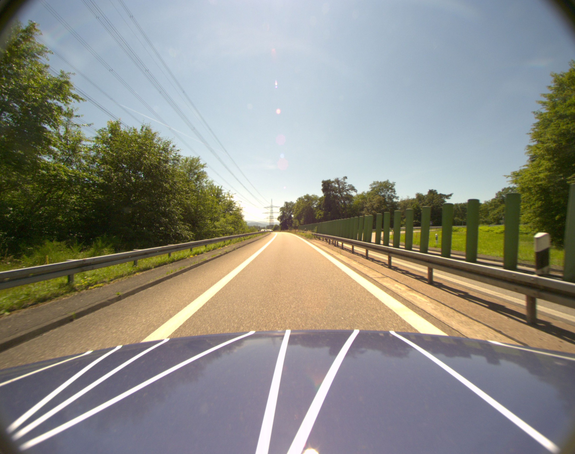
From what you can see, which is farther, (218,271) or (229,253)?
(229,253)

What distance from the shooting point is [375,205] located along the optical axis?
59.9 m

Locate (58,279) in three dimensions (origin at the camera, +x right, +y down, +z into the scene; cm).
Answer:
(-482, 105, 423)

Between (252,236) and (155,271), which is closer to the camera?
(155,271)

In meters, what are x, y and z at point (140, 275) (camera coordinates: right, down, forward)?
(-4.78, 1.49, 6.49)

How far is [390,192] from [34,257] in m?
76.8

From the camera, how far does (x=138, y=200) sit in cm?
1502

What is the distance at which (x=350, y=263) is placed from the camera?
29.0 feet

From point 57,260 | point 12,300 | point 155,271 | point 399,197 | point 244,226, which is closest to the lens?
point 12,300

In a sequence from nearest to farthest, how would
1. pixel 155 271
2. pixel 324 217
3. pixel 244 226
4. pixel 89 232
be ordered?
pixel 155 271 → pixel 89 232 → pixel 244 226 → pixel 324 217

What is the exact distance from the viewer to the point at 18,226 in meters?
11.3

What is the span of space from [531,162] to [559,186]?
172 inches

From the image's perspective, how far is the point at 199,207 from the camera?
23.4 metres

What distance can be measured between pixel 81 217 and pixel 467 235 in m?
16.5

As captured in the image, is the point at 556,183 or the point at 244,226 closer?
the point at 556,183

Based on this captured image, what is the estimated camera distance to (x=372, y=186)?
70.8m

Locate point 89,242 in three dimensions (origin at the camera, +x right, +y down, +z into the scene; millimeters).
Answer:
(-12620, 848, 12810)

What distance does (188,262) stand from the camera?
9108mm

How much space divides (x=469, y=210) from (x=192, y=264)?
923 centimetres

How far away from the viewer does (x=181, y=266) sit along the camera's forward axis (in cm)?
830

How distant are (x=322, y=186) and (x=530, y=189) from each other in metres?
49.1

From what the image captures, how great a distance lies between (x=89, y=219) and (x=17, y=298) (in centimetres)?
1175

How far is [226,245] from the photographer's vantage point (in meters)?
15.8
